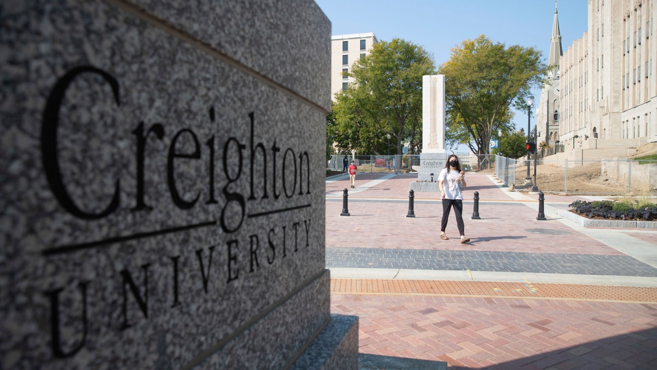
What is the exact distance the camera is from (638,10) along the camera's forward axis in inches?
1793

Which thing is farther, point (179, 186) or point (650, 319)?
point (650, 319)

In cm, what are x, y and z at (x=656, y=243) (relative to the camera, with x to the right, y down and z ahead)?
(713, 127, 952)

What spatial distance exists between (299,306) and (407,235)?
28.1 feet

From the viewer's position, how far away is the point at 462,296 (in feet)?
18.6

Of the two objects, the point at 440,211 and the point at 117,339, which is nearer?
the point at 117,339

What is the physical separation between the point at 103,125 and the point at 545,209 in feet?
59.4

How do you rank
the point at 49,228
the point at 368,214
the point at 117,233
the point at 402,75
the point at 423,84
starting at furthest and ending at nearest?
the point at 402,75
the point at 423,84
the point at 368,214
the point at 117,233
the point at 49,228

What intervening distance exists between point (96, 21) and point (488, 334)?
451cm

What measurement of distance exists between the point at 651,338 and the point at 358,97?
45.2 metres

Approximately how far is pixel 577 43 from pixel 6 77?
86.9 meters

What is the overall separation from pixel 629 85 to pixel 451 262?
5327 centimetres

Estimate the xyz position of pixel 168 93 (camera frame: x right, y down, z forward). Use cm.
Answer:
(-48, -27, 130)

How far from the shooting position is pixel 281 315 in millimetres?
2131

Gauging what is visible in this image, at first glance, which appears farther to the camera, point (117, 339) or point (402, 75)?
point (402, 75)

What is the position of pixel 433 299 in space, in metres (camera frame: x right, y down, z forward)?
(1.34, 1.46, 5.57)

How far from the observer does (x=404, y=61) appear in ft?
156

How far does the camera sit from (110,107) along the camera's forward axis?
1.09m

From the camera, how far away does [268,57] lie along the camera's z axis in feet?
6.38

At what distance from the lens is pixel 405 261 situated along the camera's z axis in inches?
301

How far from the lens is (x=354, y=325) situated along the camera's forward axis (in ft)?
10.0

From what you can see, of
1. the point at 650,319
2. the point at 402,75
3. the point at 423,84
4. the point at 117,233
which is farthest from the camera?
the point at 402,75

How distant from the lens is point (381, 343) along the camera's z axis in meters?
4.23
